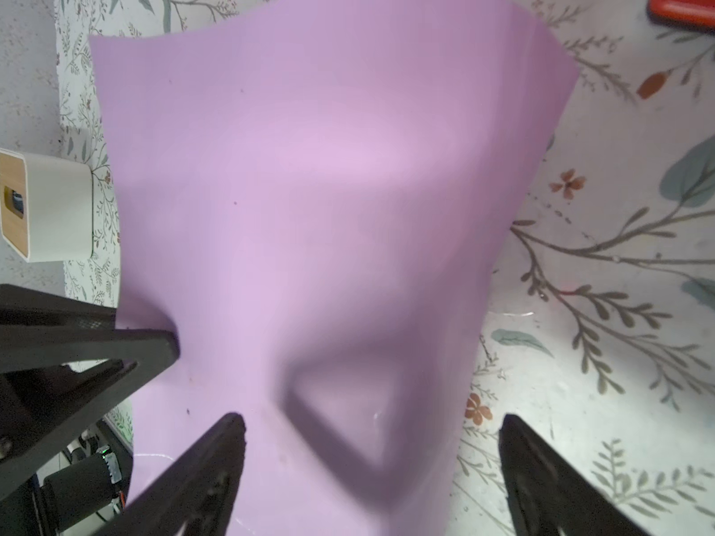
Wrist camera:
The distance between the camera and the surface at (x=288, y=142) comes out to 9.3cm.
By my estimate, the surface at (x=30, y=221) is 38.0cm from the camera.
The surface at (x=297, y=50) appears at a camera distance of 8.9cm.
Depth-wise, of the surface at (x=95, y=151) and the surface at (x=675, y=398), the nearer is the surface at (x=675, y=398).
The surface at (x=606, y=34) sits 10.3cm from the camera.
